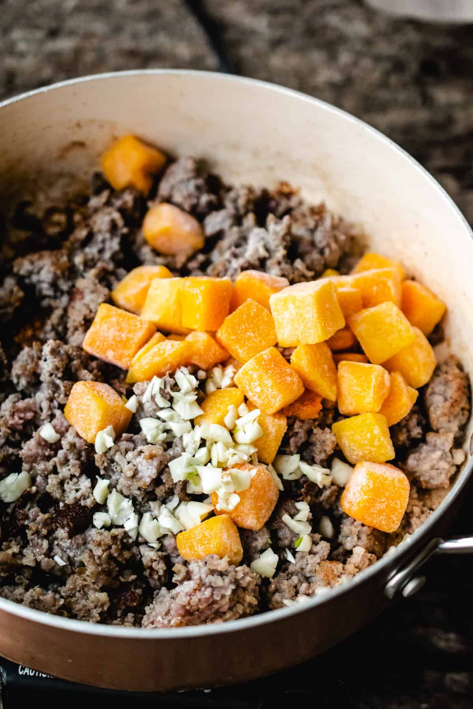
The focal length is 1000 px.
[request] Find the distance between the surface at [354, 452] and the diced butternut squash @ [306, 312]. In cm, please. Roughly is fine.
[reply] ~5 cm
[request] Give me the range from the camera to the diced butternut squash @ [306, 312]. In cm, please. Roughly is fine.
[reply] About 32 cm from the camera.
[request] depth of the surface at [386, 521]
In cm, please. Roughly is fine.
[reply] About 31 cm.
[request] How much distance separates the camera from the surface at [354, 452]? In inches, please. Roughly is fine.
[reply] Its depth is about 13 in.
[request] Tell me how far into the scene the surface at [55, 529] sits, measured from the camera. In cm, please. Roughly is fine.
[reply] Roughly 31 cm.
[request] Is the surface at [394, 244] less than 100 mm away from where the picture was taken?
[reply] No
